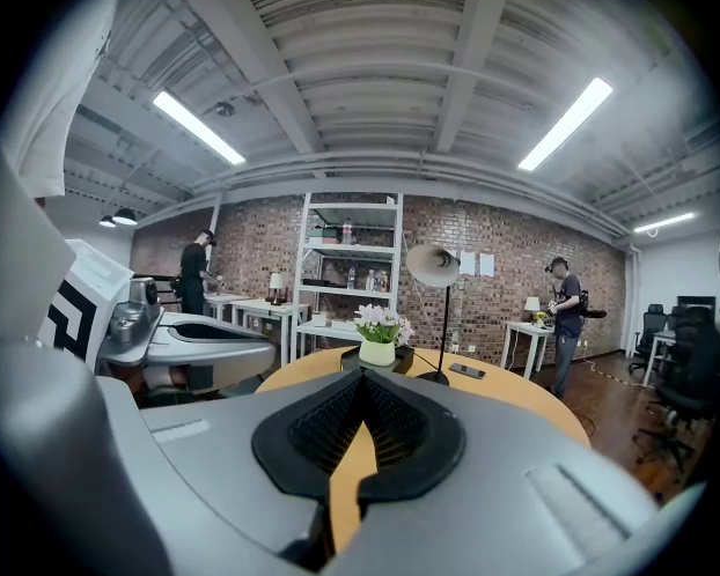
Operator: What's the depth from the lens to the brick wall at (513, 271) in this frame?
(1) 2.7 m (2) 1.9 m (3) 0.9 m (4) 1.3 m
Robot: (2)
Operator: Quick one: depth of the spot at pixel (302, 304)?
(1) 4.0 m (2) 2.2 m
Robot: (2)
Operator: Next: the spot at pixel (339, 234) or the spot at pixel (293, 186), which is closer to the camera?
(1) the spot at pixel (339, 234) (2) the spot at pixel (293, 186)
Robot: (1)
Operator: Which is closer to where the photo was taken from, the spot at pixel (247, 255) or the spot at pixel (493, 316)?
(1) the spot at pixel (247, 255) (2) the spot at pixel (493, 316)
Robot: (2)
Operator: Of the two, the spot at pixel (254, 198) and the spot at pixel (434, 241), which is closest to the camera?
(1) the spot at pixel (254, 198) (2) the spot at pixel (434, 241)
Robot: (2)
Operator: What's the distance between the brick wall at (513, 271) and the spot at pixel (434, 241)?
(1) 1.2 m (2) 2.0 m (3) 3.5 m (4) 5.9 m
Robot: (1)
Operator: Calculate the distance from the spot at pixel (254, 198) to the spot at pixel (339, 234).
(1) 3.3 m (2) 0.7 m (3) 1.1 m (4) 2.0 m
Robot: (4)
